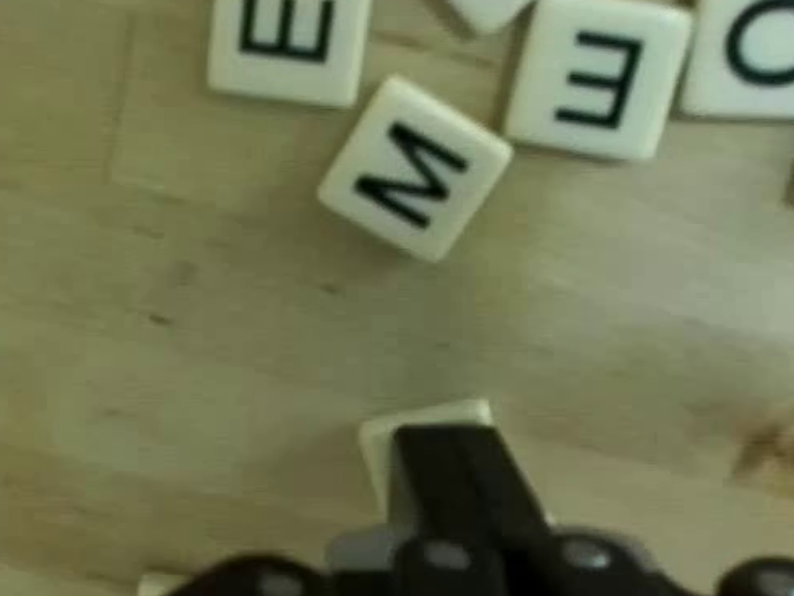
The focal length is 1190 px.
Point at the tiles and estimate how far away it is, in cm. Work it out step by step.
Pixel: (286, 21)
Opposite edges: (211, 14), (367, 31)
Span in pixels = √((367 - 211)² + (31 - 14)²) = 157 px
True span ≈ 1.9 cm
Distance = focal length · true span / span in pixels = 1190 · 1.9 / 157 = 14.4 cm
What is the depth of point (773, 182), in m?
0.151
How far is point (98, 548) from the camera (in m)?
0.194
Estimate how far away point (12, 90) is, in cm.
15.9
